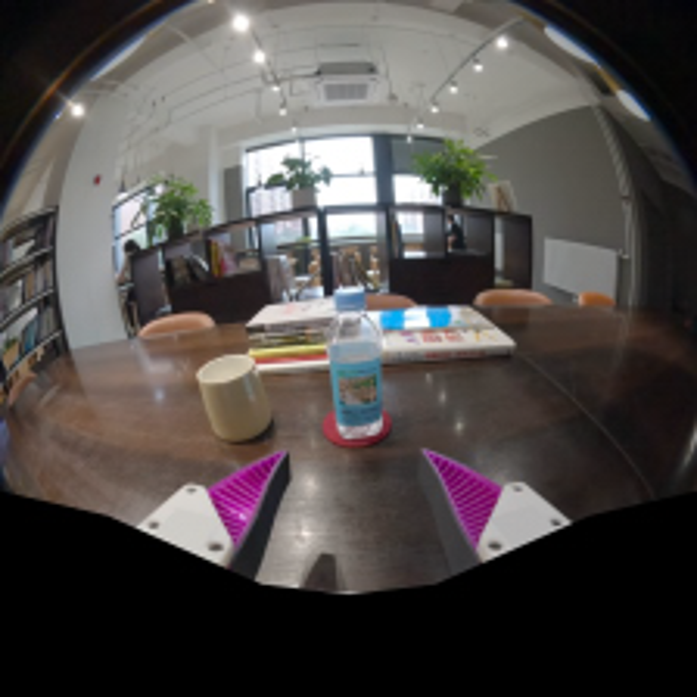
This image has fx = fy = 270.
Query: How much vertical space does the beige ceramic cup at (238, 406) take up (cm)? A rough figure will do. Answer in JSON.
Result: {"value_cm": 9}
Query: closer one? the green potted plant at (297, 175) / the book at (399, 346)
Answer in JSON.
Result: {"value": "book"}
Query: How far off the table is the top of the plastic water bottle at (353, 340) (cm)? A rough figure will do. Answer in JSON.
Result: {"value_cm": 17}
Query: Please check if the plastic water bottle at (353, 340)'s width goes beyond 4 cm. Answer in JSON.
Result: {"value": true}
